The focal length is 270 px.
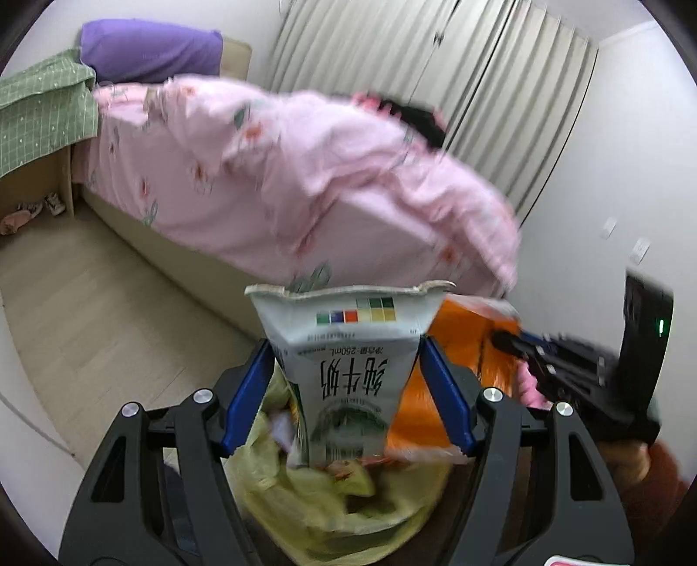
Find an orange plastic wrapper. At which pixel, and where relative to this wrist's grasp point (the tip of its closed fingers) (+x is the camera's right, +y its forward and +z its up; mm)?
(462,344), offset (103, 83, -23)

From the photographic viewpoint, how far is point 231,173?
1.503 ft

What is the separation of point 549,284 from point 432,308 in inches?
65.71

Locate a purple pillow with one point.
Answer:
(148, 52)

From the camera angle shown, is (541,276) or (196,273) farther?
(541,276)

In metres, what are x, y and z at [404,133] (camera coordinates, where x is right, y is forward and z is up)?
(0.153, 0.601, 0.371)

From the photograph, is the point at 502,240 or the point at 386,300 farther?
the point at 502,240

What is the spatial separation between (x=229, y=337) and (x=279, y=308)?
2.580 feet

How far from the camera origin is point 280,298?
10.9 cm

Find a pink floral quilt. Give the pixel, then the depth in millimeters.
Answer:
(305,174), 443 millimeters

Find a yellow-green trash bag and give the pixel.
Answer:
[314, 501]

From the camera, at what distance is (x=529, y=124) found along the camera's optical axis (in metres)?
1.522

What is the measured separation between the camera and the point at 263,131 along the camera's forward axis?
401 millimetres

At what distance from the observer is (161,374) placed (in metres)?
0.603

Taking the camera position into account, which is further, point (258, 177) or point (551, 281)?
point (551, 281)

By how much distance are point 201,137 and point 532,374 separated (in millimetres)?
660

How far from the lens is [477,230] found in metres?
0.446

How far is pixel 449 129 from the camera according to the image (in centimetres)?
179.4

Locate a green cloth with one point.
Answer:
[39, 118]

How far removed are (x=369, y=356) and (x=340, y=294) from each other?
1.10 inches

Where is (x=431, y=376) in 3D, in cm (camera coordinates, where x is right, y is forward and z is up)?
(3.4, 9.6, -3.8)

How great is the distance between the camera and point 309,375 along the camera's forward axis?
10.7 centimetres
